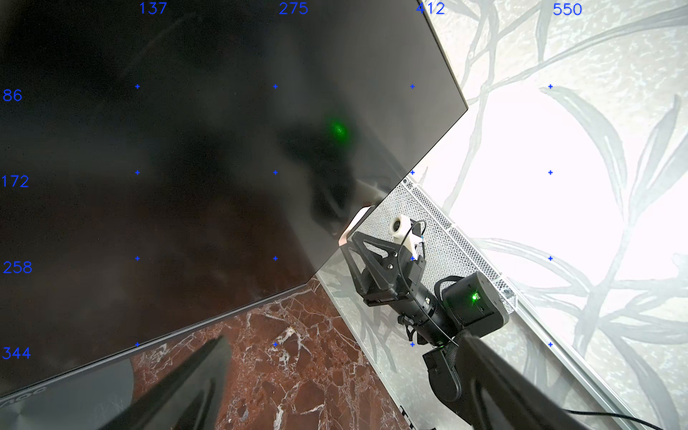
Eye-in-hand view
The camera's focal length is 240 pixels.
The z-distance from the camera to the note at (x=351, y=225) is 34.2 cm.
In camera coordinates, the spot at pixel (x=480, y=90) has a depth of 54.8 cm.
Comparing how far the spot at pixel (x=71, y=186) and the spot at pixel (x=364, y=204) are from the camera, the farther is the spot at pixel (x=364, y=204).
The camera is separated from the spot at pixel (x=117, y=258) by 14.1 cm.
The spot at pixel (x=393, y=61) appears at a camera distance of 15.3 cm.
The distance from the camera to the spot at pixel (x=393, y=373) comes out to 68.7 cm.
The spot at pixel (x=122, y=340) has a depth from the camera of 21.2 cm.
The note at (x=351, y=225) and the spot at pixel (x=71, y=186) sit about 27.4 cm from each other.
